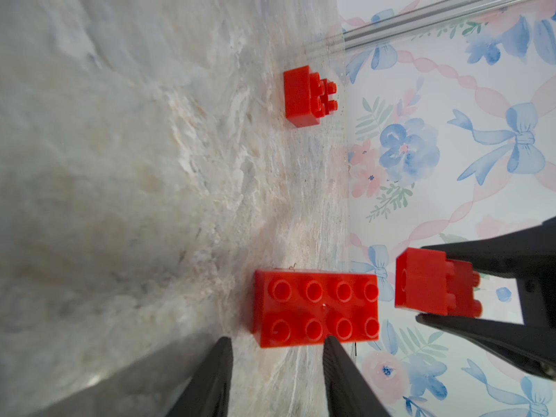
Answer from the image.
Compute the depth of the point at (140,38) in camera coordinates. 6.6 cm
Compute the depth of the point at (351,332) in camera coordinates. 11.1 cm
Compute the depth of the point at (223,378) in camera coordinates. 7.8 cm
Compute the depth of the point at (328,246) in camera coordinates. 32.7 cm
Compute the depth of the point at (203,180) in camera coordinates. 8.9 cm
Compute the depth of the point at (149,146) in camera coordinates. 6.8 cm
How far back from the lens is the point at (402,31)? 57.9 cm
